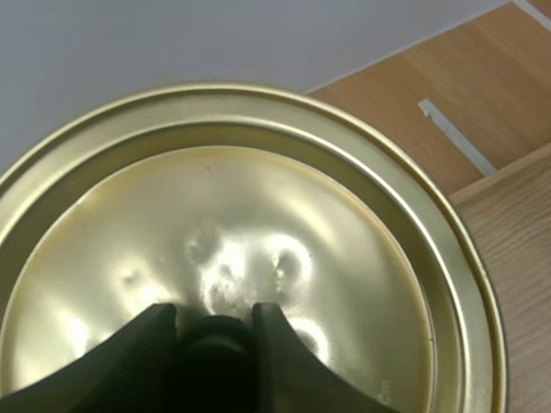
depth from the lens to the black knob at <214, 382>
approximately 109 mm

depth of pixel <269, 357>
approximately 87 mm

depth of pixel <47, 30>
approximately 232 mm

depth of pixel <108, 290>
approximately 134 mm

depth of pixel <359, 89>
approximately 396 mm

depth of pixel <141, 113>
approximately 135 mm

